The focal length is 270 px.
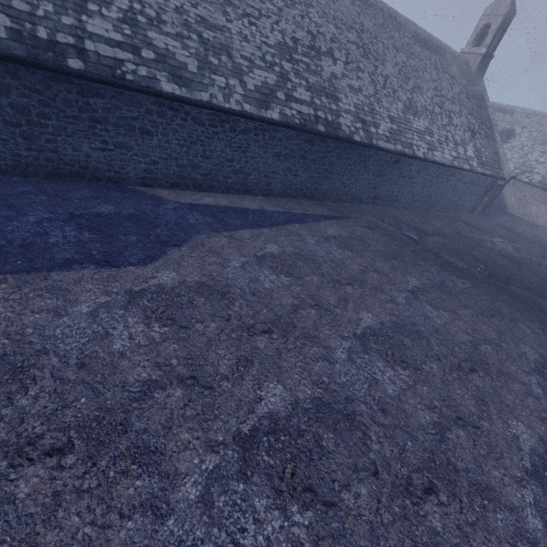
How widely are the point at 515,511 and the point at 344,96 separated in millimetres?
13694

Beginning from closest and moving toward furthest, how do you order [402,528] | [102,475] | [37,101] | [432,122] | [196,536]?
[196,536], [102,475], [402,528], [37,101], [432,122]

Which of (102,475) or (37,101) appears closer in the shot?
(102,475)

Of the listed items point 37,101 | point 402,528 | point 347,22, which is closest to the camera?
point 402,528

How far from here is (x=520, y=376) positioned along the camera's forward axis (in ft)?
20.7

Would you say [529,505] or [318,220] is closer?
[529,505]

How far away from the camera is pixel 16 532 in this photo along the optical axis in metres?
2.49

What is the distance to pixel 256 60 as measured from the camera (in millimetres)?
9781

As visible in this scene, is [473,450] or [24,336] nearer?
[24,336]

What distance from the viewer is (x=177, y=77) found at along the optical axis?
26.4 feet

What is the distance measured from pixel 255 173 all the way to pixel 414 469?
32.7ft

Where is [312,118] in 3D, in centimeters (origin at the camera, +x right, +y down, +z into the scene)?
(152, -605, 1066)

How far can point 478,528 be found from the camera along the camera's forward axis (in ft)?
11.6

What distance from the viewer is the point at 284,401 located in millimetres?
4250

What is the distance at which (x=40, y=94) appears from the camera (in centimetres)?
678

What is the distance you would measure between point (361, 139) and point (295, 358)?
10.8m

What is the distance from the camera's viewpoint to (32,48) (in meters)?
6.30

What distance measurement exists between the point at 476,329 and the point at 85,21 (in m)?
13.1

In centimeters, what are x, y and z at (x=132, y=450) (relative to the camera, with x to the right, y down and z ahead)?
(-166, 209, 322)

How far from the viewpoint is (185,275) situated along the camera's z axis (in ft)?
19.9

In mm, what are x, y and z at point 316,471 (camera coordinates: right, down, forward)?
(563, 2583, 3570)

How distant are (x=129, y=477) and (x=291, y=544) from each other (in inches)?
75.0

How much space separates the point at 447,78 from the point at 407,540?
23.5 meters
